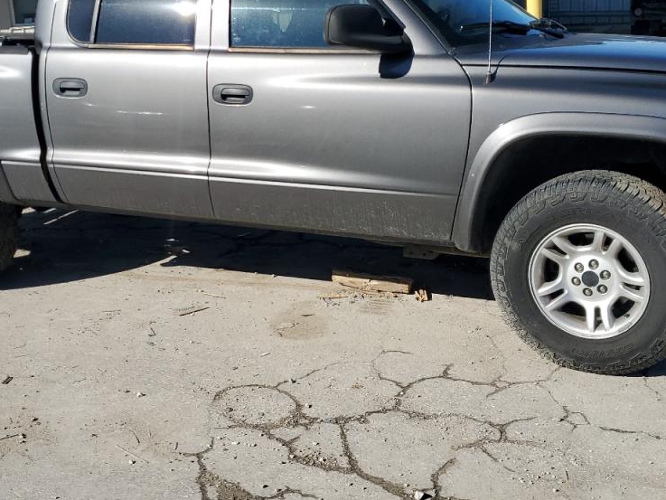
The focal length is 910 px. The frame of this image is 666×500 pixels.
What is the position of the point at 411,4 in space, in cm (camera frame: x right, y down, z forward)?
(36, -113, 414)

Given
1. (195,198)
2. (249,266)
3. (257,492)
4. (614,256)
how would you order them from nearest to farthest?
(257,492) → (614,256) → (195,198) → (249,266)

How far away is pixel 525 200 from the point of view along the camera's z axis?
3.94 meters

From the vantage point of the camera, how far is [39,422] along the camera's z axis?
3702 mm

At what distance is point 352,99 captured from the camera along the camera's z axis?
4111 millimetres

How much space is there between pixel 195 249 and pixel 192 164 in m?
1.56

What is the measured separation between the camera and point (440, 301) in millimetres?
4882

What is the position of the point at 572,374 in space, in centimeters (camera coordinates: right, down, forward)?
(104, 54, 398)

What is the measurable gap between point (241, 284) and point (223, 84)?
1350mm

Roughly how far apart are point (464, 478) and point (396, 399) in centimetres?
65

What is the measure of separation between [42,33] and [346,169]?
1902 millimetres

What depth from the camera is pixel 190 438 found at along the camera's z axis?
3539mm

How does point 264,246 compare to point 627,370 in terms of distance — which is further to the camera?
point 264,246

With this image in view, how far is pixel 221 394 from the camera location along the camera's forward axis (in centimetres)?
389

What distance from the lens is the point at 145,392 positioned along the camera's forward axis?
3931 millimetres

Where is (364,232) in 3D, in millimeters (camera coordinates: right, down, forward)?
(149, -82, 4293)

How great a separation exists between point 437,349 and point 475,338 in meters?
0.23

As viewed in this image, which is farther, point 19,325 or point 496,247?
point 19,325

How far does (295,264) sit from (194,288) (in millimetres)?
691

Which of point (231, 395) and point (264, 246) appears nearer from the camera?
point (231, 395)

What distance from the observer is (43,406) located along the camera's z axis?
3843mm

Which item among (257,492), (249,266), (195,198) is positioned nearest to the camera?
(257,492)

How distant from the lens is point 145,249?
607 cm
